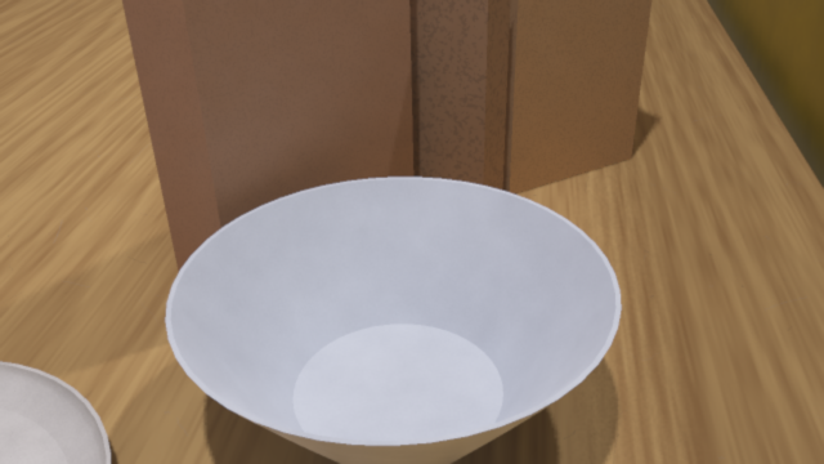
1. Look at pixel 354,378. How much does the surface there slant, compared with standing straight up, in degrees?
90
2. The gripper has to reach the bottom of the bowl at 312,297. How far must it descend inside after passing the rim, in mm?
54
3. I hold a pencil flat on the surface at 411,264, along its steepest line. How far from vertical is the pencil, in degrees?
36
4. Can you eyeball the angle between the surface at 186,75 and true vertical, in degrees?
0
